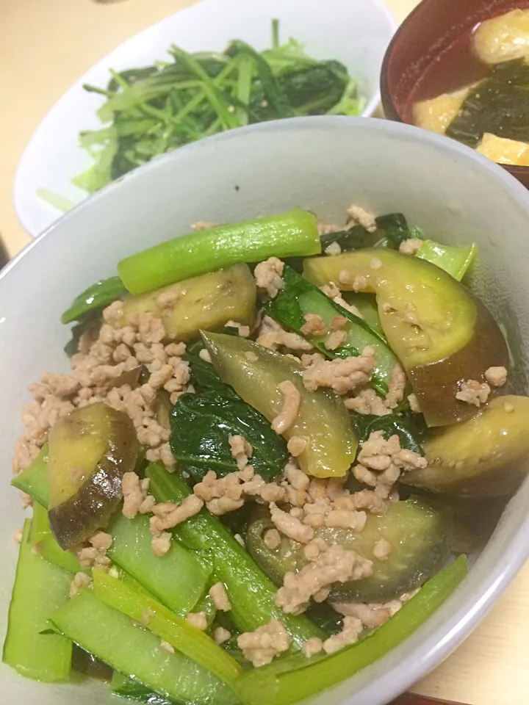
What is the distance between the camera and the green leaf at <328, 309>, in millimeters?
238 millimeters
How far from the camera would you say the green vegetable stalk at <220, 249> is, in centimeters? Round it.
25 centimeters
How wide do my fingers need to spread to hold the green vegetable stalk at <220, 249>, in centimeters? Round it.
1 centimeter
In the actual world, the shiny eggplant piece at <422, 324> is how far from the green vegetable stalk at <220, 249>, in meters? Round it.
0.06 meters
